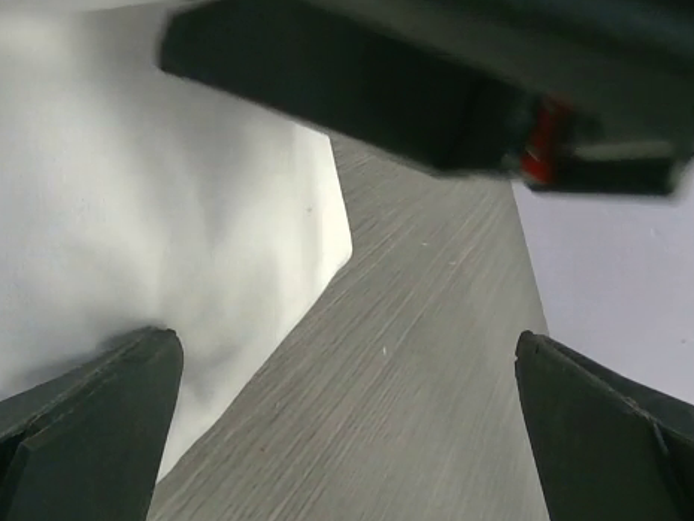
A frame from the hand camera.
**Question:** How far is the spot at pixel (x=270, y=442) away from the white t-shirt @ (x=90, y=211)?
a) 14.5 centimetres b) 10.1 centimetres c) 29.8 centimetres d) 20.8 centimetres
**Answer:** b) 10.1 centimetres

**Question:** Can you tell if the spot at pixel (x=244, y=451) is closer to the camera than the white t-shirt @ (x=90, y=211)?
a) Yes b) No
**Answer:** b) No

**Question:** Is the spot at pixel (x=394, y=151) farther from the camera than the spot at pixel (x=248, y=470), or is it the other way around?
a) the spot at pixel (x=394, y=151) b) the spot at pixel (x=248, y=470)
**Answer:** b) the spot at pixel (x=248, y=470)

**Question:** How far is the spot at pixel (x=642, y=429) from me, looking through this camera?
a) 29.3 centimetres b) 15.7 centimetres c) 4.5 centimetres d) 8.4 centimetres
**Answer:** d) 8.4 centimetres

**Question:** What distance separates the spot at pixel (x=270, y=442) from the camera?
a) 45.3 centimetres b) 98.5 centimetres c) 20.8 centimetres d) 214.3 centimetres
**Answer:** c) 20.8 centimetres

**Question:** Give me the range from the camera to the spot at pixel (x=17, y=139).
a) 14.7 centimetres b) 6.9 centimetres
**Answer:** a) 14.7 centimetres

